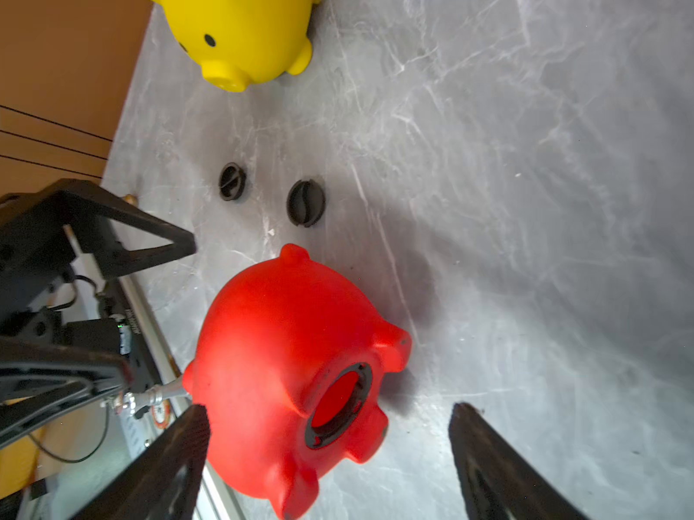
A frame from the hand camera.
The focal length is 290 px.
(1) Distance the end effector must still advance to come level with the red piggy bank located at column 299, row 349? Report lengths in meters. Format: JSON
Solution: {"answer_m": 0.033}
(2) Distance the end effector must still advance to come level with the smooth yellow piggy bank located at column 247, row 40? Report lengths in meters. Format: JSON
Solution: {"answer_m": 0.170}
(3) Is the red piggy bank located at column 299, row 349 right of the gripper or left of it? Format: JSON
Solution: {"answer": "left"}
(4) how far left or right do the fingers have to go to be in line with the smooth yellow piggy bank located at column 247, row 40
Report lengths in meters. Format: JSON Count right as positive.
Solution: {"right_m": -0.056}
